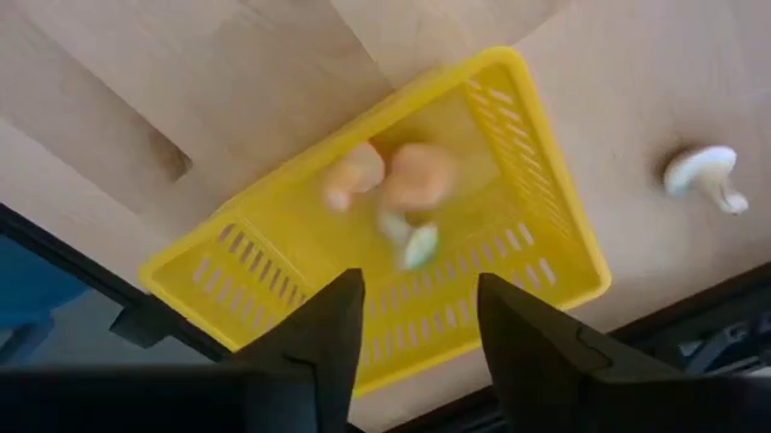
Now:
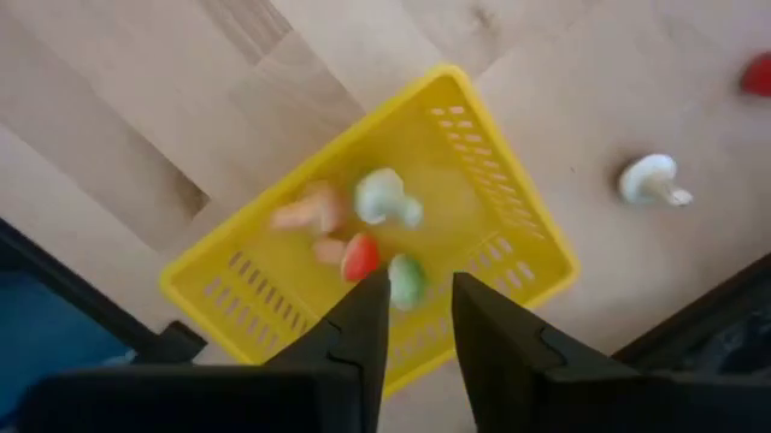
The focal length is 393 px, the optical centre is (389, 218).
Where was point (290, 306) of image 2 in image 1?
[287, 279]
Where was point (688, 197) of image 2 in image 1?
[743, 205]
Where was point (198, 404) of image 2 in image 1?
on the gripper
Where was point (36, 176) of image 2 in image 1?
out of view
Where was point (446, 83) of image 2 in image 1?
[498, 70]
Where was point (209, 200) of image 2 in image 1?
[191, 165]
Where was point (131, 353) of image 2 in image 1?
[120, 310]
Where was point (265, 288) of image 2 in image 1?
[260, 262]
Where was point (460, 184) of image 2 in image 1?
[486, 163]
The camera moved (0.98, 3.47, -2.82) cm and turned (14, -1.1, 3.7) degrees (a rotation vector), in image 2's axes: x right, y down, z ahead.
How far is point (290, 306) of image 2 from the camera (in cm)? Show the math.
Same point in image 1: (287, 279)
Lens distortion: small
Corrected for the turn = (287, 279) rotated by (-14, 1.1, -3.7) degrees = (295, 390)
Parallax in y = 390 - 306 = 84 px
Pixels from centre = 390 - 218 = 172 px
Depth = (focal length · move down - pixels from centre · move ahead) / parallax = (393 · 3.47 - 172 · (-2.82)) / 84 = (1363.71 - (-485.04)) / 84 = 1848.75 / 84 = 22.0 cm
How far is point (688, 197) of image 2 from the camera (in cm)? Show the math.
Same point in image 1: (743, 205)
Lens distortion: small
Corrected for the turn = (743, 205) rotated by (-14, 1.1, -3.7) degrees = (764, 279)
Parallax in y = 279 - 197 = 82 px
Pixels from centre = 279 - 218 = 61 px
Depth = (focal length · move down - pixels from centre · move ahead) / parallax = (393 · 3.47 - 61 · (-2.82)) / 82 = (1363.71 - (-172.02)) / 82 = 1535.73 / 82 = 18.7 cm
